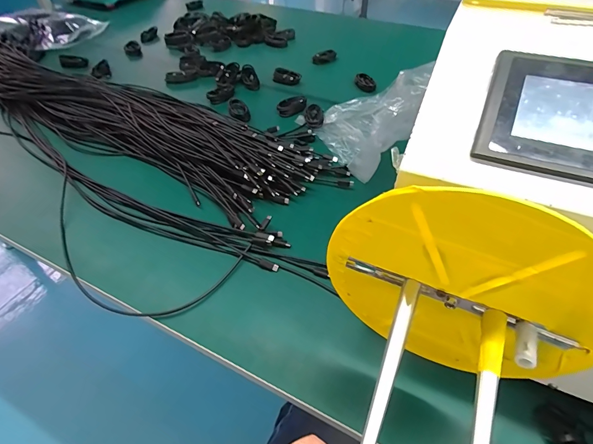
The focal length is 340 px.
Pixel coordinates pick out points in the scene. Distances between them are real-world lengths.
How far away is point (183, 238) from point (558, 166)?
450 mm

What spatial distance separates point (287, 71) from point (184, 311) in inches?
24.81

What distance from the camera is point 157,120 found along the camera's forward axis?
0.63m

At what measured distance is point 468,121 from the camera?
0.850 ft

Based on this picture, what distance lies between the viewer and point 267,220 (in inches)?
20.28

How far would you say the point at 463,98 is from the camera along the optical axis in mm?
267

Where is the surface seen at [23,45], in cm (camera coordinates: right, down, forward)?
(-72.0, -46.8, 91.7)

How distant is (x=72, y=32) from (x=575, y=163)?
1.23m

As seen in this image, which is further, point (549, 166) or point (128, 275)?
point (128, 275)

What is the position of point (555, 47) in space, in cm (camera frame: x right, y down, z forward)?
(20.2, -13.7, 26.4)

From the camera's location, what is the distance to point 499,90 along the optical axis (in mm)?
256

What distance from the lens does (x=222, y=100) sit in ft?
2.54

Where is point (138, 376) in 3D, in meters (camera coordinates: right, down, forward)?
(-0.690, 0.679, 1.512)

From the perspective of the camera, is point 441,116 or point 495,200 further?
point 441,116

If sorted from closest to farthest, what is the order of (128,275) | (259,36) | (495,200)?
(495,200) → (128,275) → (259,36)

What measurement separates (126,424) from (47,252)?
1.39 meters

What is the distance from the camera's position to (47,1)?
124.0 cm

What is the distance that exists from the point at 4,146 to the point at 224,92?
440 millimetres

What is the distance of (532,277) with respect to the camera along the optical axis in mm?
210

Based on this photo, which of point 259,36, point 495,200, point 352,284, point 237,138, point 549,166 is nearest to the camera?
point 495,200

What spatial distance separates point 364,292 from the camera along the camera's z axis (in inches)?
12.04

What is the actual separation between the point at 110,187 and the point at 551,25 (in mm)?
604

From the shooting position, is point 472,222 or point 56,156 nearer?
point 472,222
